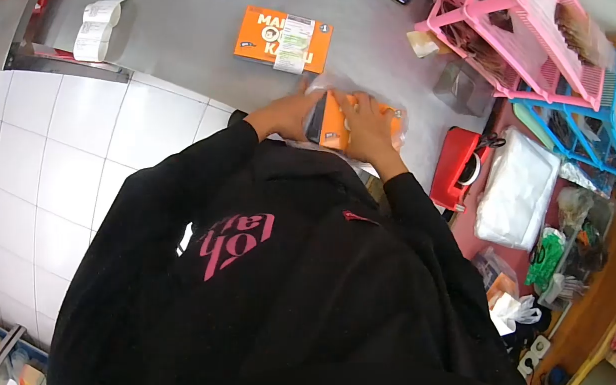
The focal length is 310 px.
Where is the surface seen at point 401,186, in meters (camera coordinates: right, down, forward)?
(0.153, -0.012, 0.490)

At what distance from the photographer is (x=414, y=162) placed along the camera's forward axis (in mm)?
712

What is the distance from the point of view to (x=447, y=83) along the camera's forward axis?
0.680 m

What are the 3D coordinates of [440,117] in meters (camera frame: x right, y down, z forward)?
(0.328, -0.192, 0.698)

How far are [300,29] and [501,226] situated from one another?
713 millimetres

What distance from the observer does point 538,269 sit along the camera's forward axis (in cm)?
84.3

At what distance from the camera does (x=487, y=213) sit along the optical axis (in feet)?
2.369

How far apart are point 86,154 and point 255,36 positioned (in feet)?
4.049

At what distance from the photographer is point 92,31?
17.50 inches

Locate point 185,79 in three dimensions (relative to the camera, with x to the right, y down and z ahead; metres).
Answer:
(-0.244, -0.240, 0.570)

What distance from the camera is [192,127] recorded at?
4.410 ft

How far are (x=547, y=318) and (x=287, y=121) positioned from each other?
125.3 centimetres

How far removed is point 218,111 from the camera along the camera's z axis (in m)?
1.352

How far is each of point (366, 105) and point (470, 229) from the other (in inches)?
18.47

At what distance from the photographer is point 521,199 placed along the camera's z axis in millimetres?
738

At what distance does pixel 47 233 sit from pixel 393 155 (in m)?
1.878

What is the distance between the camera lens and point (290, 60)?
0.557 meters

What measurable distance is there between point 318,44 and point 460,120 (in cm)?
40.7
